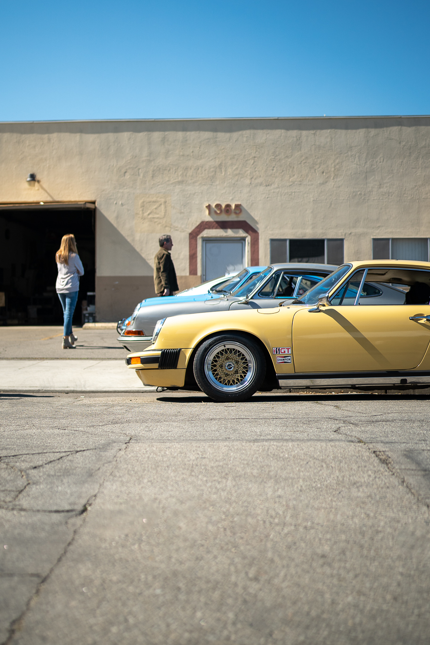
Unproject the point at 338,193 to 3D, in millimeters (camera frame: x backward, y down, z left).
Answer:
(-20196, -3590, -3442)

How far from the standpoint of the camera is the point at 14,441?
507cm

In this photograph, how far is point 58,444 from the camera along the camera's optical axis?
497 centimetres

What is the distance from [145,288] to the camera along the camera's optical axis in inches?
793

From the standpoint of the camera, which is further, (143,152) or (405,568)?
(143,152)

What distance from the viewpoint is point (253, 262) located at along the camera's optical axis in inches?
793

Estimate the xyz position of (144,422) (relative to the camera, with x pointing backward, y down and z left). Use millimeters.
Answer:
(-5917, 820, 584)

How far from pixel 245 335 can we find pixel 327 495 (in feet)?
11.3

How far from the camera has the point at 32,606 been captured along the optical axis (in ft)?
8.18

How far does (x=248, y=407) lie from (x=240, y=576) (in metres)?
3.99

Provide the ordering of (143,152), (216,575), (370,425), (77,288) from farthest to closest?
(143,152)
(77,288)
(370,425)
(216,575)

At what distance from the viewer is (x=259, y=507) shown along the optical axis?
3.59m

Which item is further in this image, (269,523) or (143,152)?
(143,152)

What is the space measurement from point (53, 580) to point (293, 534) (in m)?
1.09

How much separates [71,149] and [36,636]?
19.1 m

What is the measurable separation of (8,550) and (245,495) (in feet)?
4.23

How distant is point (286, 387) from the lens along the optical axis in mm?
7202

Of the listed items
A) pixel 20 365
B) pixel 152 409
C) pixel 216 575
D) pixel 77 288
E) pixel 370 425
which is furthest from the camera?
pixel 77 288

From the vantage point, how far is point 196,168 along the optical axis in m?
20.1

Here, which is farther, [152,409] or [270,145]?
[270,145]

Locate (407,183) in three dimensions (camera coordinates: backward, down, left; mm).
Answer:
(-20222, -3883, -5342)

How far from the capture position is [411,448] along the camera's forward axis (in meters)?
4.83

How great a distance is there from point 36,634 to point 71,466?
210 centimetres
